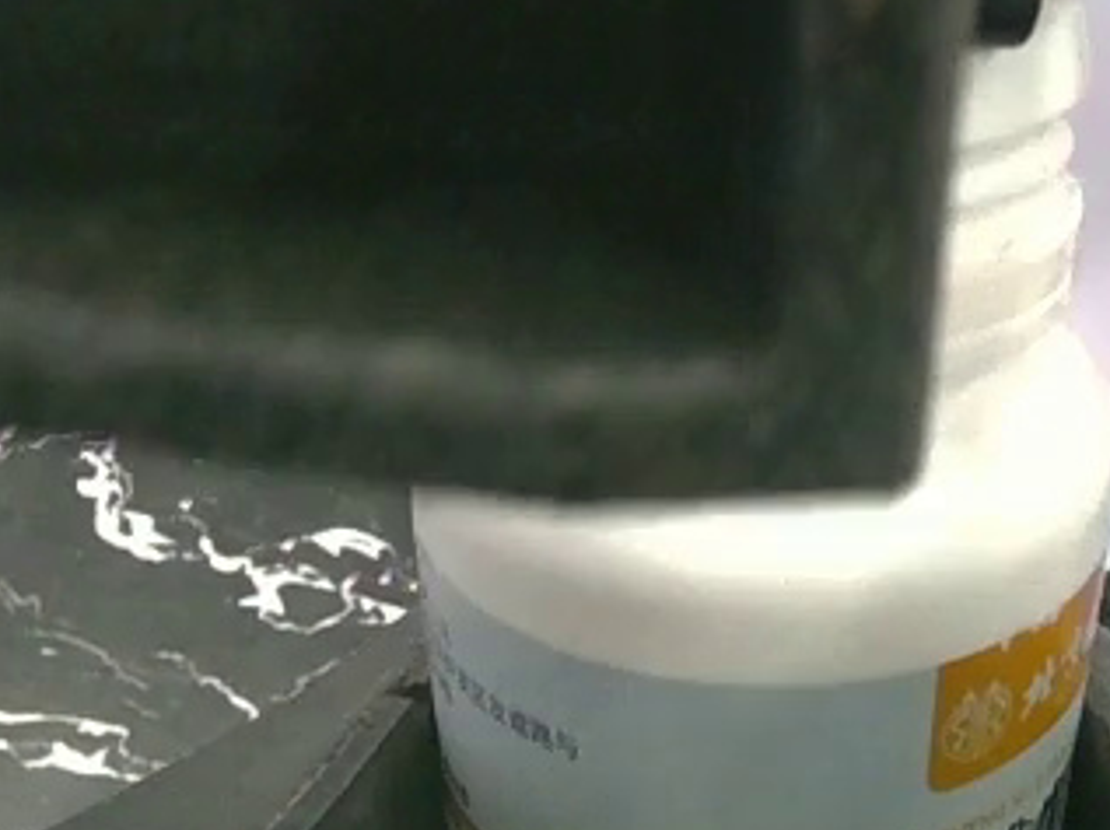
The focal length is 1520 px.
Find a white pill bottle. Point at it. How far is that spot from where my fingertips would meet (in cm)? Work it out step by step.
Where the fingertips would meet: pixel (753, 626), depth: about 14.9 cm
White pill bottle: pixel (758, 684), depth: about 9.0 cm
Forward = object depth - fingertip depth = 9.0 - 14.9 = -5.9 cm
Right of the fingertips: about 0.1 cm
Down from the fingertips: about -0.3 cm
Straight-line distance = sqrt(forward^2 + right^2 + down^2) = sqrt((-5.9)^2 + 0.1^2 + (-0.3)^2) = 5.9 cm
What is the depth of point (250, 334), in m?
0.035
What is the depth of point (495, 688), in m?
0.098
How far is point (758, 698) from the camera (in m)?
0.090
